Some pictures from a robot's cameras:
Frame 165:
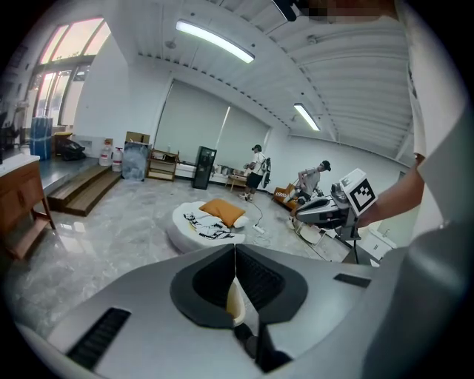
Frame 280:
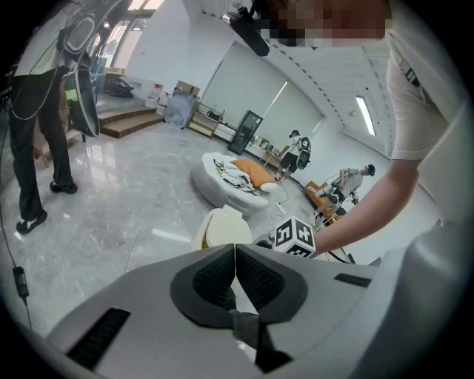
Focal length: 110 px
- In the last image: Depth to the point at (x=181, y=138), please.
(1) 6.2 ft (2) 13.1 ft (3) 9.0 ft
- 1
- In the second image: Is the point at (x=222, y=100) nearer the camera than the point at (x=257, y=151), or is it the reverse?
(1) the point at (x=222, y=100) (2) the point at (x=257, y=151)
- 1
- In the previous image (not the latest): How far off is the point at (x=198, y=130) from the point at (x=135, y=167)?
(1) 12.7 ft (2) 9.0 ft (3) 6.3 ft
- 3
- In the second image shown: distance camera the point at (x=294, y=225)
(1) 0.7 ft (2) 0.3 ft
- 1
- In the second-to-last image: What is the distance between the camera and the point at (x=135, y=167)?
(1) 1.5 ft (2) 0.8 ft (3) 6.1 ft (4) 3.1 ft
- 3
